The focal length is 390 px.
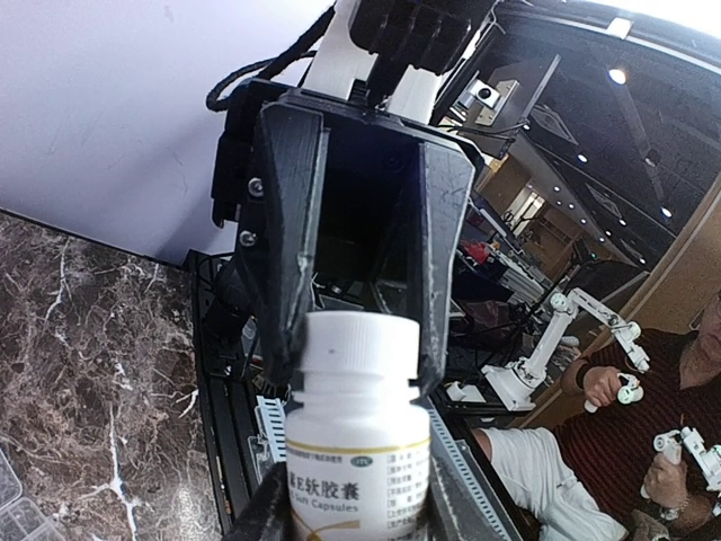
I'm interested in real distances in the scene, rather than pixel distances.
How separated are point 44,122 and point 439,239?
694 millimetres

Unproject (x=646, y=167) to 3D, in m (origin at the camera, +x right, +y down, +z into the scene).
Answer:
(3.356, -1.193, 3.399)

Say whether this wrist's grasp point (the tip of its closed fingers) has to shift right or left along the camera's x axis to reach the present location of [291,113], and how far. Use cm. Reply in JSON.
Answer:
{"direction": "left", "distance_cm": 2.1}

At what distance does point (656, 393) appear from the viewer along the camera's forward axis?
728 mm

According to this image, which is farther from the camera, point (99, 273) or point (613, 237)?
point (613, 237)

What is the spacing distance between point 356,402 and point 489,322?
3755 mm

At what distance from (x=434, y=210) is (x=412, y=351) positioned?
0.147 ft

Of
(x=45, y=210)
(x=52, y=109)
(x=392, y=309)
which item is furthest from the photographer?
(x=45, y=210)

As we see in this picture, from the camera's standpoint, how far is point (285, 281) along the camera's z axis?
0.086 m

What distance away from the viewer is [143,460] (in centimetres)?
34.7

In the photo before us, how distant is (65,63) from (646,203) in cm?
535.1

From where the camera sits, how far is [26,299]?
1.284 feet

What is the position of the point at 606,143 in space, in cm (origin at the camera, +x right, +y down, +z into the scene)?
(306.6, -154.1, 376.5)

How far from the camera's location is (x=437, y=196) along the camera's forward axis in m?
0.112

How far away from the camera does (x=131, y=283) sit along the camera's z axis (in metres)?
0.554

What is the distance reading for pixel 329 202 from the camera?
0.144m

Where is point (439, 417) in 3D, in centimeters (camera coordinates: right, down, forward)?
(18.4, 30.1, 75.1)

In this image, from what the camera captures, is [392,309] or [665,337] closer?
[392,309]

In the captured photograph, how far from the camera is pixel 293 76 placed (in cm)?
56.3

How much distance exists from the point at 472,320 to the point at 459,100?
9.788ft

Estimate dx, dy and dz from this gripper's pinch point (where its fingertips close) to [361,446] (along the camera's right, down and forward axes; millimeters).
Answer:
(-1, -20, -23)

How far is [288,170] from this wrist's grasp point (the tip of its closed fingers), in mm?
84

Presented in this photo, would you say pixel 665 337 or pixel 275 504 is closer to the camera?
pixel 275 504

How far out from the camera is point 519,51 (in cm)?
62.9

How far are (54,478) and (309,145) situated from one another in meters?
0.398

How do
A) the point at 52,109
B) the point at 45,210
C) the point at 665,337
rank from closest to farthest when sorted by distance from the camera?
the point at 52,109, the point at 45,210, the point at 665,337

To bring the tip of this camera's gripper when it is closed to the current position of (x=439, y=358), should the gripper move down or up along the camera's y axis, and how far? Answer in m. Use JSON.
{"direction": "up", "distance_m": 0.033}
